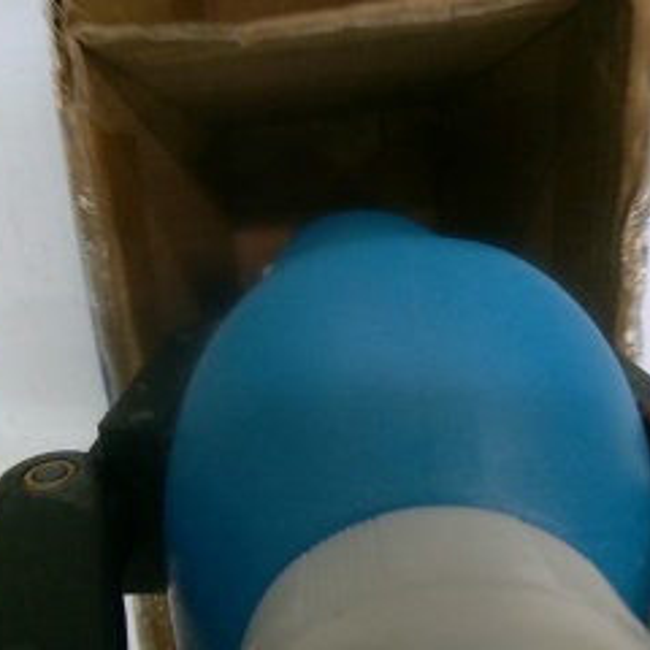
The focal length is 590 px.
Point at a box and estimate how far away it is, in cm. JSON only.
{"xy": [353, 134], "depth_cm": 26.1}
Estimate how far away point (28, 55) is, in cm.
26.0
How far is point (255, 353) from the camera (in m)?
0.071
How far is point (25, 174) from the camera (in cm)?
27.0
